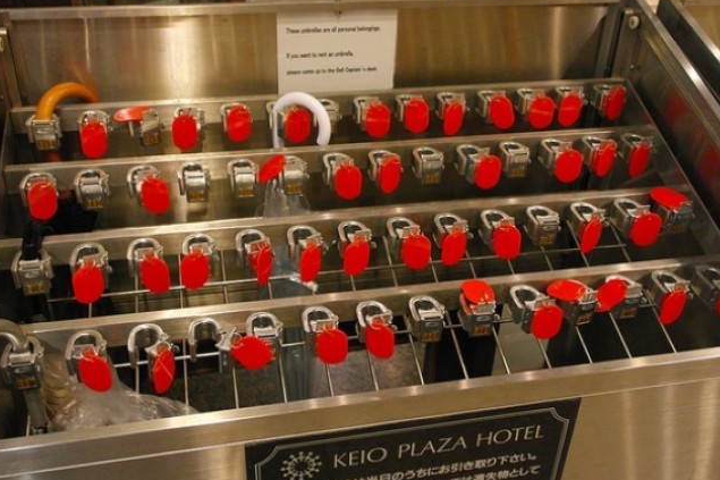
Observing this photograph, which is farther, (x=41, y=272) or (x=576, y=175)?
(x=576, y=175)

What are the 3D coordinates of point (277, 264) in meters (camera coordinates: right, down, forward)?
(-0.16, 0.05, 1.47)

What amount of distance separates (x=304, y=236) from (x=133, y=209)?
514 mm

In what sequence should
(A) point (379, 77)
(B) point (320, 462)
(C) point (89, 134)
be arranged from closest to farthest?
(B) point (320, 462), (C) point (89, 134), (A) point (379, 77)

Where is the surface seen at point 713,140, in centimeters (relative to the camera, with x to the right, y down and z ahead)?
(63, -18, 136)

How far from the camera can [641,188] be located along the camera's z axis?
1452mm

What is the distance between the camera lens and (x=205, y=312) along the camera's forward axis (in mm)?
1156

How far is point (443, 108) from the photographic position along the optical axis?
1.48m

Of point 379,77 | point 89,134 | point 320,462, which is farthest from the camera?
point 379,77

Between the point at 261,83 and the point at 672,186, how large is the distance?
32.5 inches

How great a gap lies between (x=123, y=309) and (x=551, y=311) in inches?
36.8

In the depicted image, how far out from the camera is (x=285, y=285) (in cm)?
154

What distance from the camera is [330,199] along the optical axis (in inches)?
65.4

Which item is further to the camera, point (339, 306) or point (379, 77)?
point (379, 77)

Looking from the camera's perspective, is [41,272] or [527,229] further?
[527,229]

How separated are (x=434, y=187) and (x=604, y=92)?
41cm

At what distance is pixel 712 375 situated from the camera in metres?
1.18

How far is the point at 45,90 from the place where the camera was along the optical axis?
143 cm

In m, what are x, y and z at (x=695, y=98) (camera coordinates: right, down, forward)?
(0.62, -0.26, 1.40)

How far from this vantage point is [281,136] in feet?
4.70

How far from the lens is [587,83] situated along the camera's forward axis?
158cm

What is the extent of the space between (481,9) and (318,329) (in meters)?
0.79

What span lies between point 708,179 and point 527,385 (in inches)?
23.1
